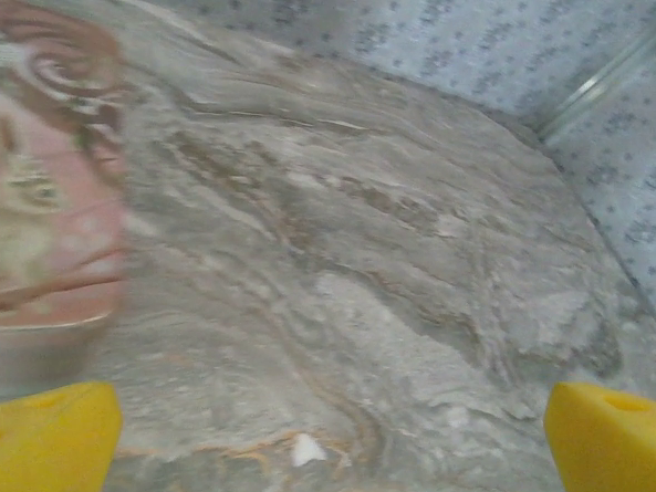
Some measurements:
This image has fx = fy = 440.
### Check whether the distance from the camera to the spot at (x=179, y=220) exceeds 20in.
no

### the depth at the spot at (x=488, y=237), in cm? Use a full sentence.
Measured from the camera, the spot at (x=488, y=237) is 49.4cm away.

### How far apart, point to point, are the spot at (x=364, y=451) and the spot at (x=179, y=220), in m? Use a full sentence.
A string stretched from the spot at (x=364, y=451) to the spot at (x=179, y=220) would measure 0.196m.

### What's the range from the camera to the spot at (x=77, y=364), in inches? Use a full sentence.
The range from the camera to the spot at (x=77, y=364) is 7.3in.

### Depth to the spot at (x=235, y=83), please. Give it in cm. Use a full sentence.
In camera coordinates, the spot at (x=235, y=83) has a depth of 40.8cm.

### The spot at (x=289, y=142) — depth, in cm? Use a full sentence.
In camera coordinates, the spot at (x=289, y=142) has a depth of 40.3cm.

